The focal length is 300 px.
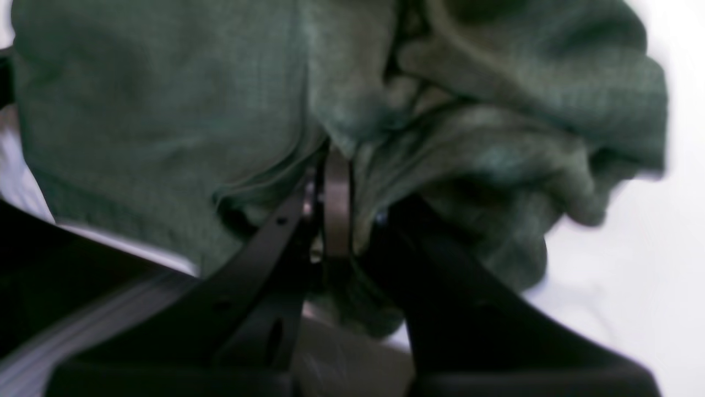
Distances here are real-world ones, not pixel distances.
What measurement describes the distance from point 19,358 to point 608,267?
1.372ft

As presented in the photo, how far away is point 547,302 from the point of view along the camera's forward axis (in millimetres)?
162

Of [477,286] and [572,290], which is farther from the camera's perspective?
[572,290]

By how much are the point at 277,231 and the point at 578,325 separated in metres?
0.174

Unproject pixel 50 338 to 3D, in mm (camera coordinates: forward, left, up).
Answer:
(259, 266, -122)

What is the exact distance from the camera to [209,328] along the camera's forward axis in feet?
0.168

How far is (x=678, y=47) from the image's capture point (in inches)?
4.29

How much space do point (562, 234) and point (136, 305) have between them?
0.372 m

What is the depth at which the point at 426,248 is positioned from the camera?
0.075 metres

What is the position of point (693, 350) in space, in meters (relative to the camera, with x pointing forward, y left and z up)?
(0.149, -0.173, -0.077)

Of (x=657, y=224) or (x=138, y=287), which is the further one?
(x=138, y=287)

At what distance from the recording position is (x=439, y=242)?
0.077 meters

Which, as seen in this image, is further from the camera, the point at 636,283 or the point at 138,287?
the point at 138,287

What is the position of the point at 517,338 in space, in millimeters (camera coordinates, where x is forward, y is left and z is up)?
(51, -28, -23)

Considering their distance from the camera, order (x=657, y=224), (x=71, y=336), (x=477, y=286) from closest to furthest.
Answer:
(x=477, y=286) → (x=657, y=224) → (x=71, y=336)

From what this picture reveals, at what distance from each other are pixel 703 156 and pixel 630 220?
0.116 ft

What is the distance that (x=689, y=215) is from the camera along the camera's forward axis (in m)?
0.128

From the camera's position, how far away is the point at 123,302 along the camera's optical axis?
12.06 inches

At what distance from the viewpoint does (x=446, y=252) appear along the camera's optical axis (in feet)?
0.240

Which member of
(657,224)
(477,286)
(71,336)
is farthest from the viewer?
(71,336)

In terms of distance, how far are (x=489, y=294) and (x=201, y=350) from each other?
53 millimetres

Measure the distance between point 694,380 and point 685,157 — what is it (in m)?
0.126

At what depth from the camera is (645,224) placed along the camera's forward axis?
0.442 ft
